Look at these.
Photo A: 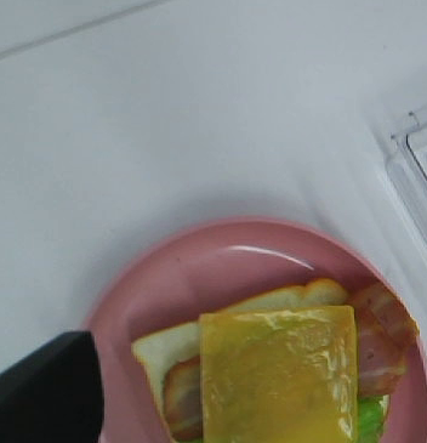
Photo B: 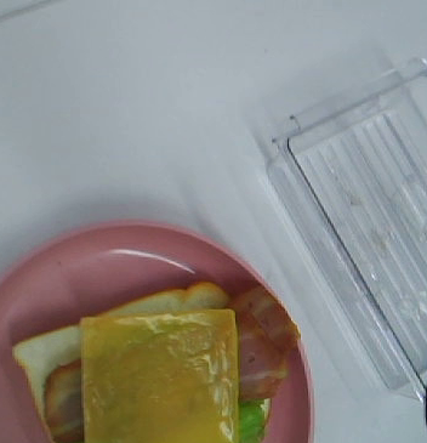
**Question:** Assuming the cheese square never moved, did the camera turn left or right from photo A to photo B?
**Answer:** right

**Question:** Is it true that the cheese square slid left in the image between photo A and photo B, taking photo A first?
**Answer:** yes

